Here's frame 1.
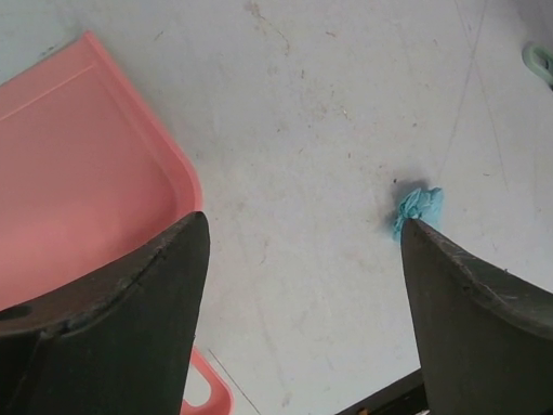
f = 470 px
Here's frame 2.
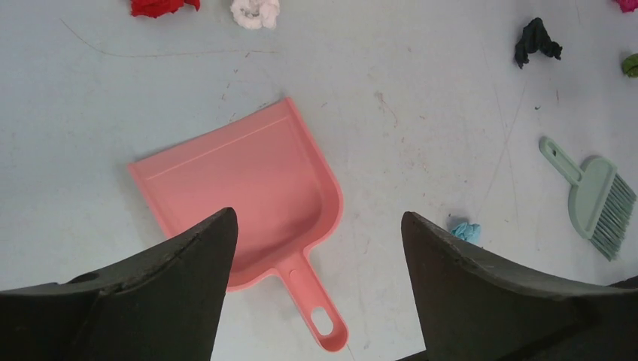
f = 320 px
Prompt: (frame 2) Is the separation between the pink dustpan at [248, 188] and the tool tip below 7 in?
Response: yes

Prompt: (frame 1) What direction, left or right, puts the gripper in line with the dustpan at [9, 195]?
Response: left

